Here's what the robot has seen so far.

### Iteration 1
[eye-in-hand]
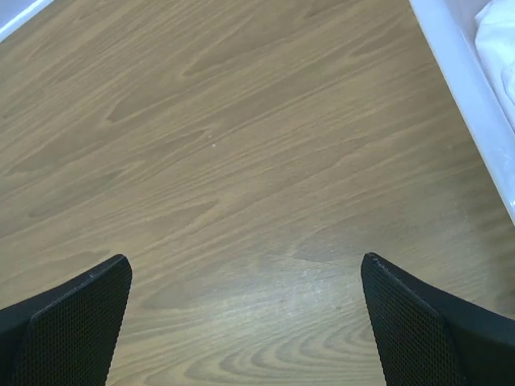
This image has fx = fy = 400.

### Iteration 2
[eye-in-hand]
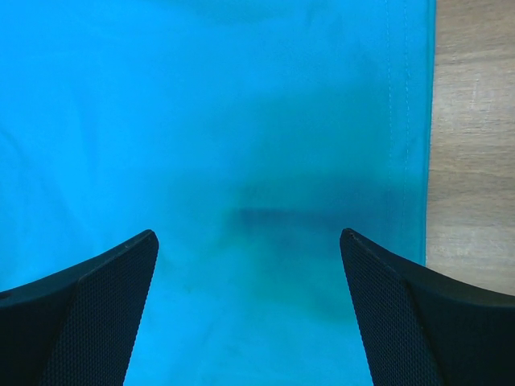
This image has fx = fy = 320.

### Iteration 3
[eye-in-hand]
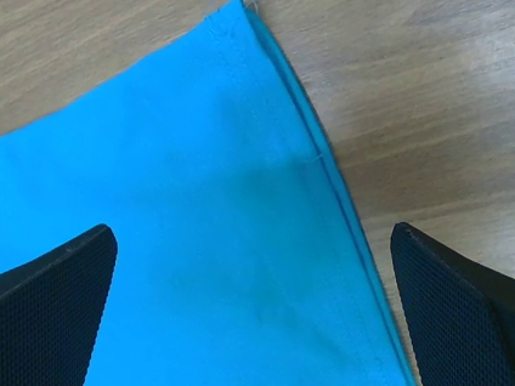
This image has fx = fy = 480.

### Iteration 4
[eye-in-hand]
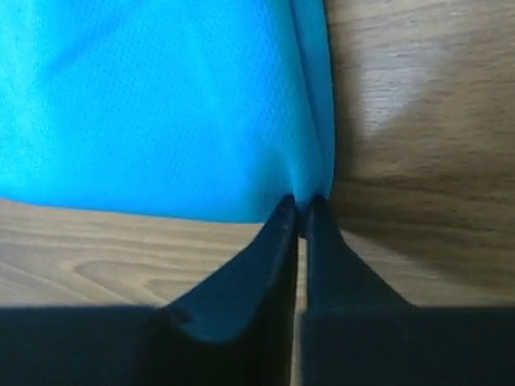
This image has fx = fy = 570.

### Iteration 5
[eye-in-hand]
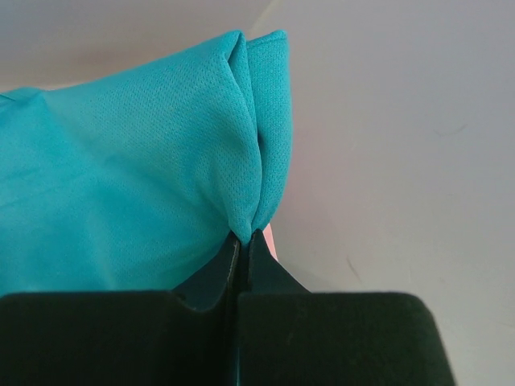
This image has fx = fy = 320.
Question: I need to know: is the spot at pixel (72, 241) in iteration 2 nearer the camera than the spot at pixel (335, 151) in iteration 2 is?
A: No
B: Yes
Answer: A

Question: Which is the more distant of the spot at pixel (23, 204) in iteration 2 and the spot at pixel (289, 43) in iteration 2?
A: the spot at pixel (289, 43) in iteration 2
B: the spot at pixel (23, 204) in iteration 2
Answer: B

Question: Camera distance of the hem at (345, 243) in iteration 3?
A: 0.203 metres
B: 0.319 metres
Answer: A

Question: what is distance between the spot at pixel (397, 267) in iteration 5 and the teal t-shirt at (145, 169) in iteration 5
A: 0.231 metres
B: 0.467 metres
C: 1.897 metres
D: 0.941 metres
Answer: A

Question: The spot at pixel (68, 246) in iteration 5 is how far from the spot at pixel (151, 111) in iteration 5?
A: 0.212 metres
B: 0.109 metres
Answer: B

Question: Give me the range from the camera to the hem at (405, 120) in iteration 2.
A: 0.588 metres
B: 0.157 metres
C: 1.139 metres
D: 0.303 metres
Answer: B

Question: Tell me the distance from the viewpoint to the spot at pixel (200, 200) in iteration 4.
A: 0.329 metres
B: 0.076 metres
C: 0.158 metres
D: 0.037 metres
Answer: C

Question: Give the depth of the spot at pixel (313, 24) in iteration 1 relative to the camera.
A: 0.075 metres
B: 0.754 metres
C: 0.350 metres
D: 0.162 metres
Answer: C

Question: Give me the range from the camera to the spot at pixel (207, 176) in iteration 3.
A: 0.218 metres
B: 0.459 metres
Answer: A

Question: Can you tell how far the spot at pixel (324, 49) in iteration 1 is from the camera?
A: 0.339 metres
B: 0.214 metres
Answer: A

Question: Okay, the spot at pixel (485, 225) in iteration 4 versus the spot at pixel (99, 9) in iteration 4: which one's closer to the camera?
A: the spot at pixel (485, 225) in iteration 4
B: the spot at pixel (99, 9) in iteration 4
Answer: A

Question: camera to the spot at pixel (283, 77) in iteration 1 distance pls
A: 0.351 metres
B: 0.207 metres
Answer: A

